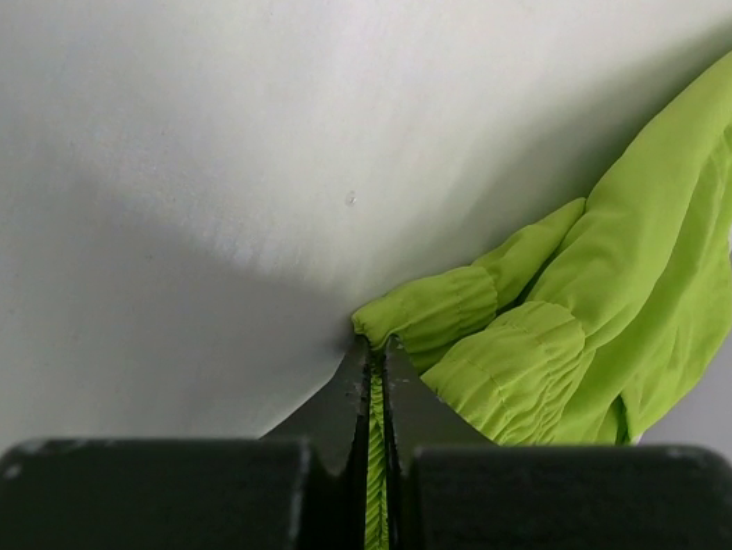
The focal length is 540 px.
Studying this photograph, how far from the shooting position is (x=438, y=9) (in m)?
0.128

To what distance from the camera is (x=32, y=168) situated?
3.03 inches

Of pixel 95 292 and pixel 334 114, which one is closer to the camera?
pixel 95 292

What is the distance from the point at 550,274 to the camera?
189 mm

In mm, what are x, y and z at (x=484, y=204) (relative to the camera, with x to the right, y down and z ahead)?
(38, -23, 177)

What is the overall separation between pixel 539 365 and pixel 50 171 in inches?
5.34

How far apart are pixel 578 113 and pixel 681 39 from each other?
10.3cm

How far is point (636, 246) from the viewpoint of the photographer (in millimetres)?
194

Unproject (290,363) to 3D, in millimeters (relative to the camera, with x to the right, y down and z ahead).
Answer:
(-18, 21, 132)

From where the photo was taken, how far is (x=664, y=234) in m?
0.206

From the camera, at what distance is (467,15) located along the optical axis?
0.450ft

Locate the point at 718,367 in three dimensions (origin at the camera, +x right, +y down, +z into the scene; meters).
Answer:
(0.479, 0.126, 0.720)

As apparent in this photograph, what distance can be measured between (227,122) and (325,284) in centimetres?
4.7

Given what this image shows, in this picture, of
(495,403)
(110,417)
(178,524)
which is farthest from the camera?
(495,403)

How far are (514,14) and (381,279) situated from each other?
0.083 metres

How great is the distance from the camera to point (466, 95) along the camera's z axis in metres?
0.149

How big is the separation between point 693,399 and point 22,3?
2.780 ft

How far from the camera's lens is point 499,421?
0.152 m

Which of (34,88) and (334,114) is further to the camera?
(334,114)

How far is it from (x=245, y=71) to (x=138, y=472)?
0.256ft

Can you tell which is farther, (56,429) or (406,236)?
(406,236)

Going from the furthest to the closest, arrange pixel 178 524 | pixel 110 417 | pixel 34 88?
pixel 110 417, pixel 34 88, pixel 178 524

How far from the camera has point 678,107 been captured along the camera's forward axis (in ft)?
0.778
